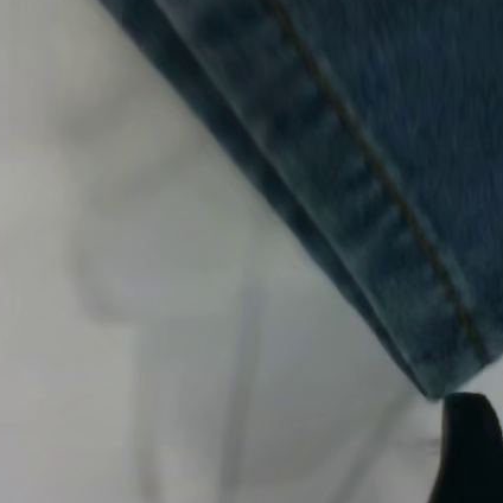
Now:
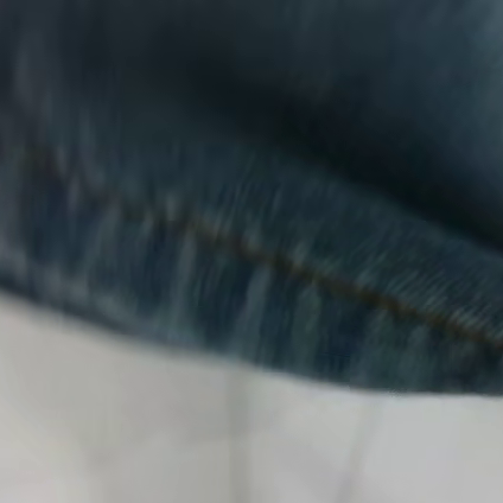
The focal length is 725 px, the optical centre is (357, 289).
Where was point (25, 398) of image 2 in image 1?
[67, 110]
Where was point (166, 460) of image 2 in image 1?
[233, 242]
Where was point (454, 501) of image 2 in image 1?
out of view
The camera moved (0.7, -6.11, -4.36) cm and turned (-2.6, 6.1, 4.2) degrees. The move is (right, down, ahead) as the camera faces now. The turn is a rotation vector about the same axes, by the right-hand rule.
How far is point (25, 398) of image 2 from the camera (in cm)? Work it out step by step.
In image 1: (67, 110)
Lens distortion: small
With the camera's turn undone = (67, 110) rotated by (2.6, -6.1, -4.2) degrees = (-46, 91)
Parallax in y = 91 - 398 = -307 px
Pixels from centre = 91 - 289 = -198 px
Depth = (focal length * move down - pixels from centre * move ahead) / parallax = (725 * (-6.11) - (-198) * (-4.36)) / (-307) = (-4429.75 - 863.28) / (-307) = -5293.03 / (-307) = 17.2 cm
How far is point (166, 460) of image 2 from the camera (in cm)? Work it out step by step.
In image 1: (233, 242)
Lens distortion: small
With the camera's turn undone = (233, 242) rotated by (2.6, -6.1, -4.2) degrees = (147, 220)
Parallax in y = 220 - 460 = -240 px
Pixels from centre = 220 - 289 = -69 px
Depth = (focal length * move down - pixels from centre * move ahead) / parallax = (725 * (-6.11) - (-69) * (-4.36)) / (-240) = (-4429.75 - 300.84) / (-240) = -4730.59 / (-240) = 19.7 cm
